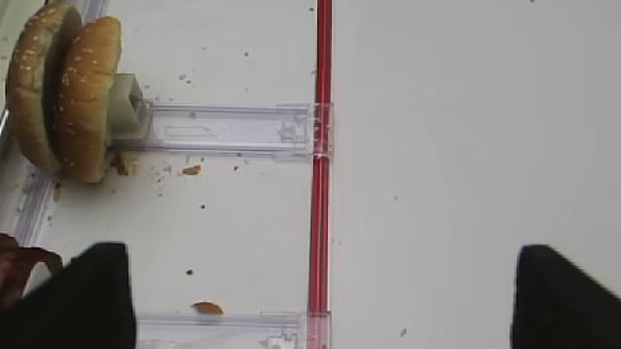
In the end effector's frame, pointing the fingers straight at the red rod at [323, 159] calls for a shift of 0.1 centimetres right and 9.9 centimetres down.
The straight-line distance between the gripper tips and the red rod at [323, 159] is 27.9 centimetres.
